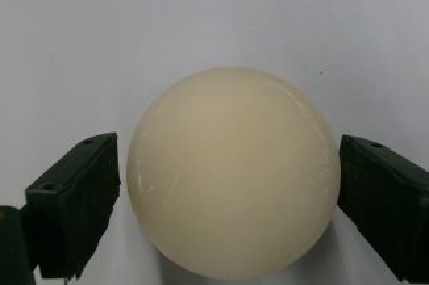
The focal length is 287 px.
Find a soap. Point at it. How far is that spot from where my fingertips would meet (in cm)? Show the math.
Where the fingertips would meet: pixel (220, 144), depth ≈ 11.2 cm
Soap: pixel (233, 169), depth ≈ 8.1 cm
Forward = object depth − fingertip depth = 8.1 − 11.2 = -3.1 cm
Right of the fingertips ≈ 0.1 cm
Down from the fingertips ≈ 0.6 cm
Straight-line distance = √(forward² + right² + down²) = √((-3.1)² + 0.1² + 0.6²) = 3.2 cm
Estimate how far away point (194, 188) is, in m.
0.08
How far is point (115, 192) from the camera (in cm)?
9.0
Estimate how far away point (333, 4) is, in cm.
13.3
